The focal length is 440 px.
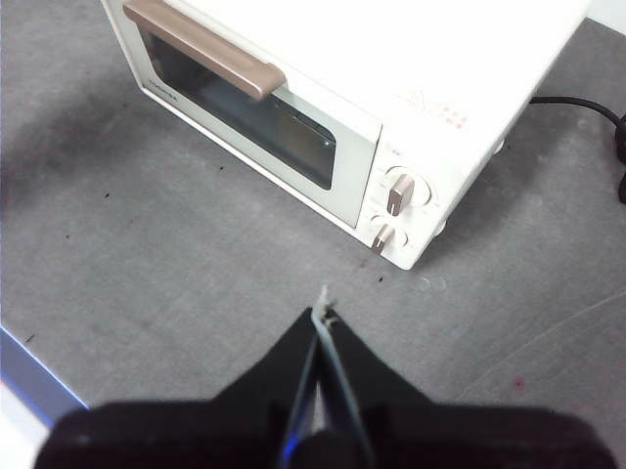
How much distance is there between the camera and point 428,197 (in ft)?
1.030

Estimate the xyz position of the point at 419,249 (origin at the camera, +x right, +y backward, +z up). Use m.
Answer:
(0.085, -0.380, -0.014)

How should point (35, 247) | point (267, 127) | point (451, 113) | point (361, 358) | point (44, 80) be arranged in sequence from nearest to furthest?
point (361, 358) < point (451, 113) < point (267, 127) < point (35, 247) < point (44, 80)

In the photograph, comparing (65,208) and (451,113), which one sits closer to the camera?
(451,113)

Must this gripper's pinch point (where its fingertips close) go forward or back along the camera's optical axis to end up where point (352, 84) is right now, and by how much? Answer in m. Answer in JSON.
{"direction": "forward", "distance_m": 0.158}

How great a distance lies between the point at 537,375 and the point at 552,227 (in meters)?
0.165

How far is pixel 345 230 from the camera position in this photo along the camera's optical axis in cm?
44.6

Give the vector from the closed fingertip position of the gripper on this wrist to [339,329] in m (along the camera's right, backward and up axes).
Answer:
(0.005, 0.022, 0.001)

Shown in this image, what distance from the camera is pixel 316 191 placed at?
0.425 meters

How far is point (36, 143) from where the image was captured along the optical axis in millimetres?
495

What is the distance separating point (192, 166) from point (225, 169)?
0.037m

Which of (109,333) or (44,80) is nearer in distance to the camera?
(109,333)

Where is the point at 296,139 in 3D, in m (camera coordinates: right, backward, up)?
(-0.020, -0.375, 0.080)

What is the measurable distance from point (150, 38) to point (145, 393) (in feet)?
1.061

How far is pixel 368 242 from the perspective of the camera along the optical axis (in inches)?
16.90

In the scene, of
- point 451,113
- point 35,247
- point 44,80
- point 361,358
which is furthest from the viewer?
point 44,80

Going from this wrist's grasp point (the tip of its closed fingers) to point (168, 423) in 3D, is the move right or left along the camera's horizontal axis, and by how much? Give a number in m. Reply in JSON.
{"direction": "left", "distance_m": 0.018}

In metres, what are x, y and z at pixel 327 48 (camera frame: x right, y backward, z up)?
(0.004, -0.305, 0.128)

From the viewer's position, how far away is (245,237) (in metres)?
0.460

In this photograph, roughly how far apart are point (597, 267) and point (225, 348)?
0.391 meters

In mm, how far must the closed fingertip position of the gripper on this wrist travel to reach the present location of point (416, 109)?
196

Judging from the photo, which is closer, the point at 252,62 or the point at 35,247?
the point at 252,62

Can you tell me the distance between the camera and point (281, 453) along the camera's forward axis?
0.070 metres

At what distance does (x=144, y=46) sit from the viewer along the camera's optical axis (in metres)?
0.422

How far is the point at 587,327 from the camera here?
0.438 metres

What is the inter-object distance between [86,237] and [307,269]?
22.6cm

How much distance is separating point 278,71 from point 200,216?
8.28 inches
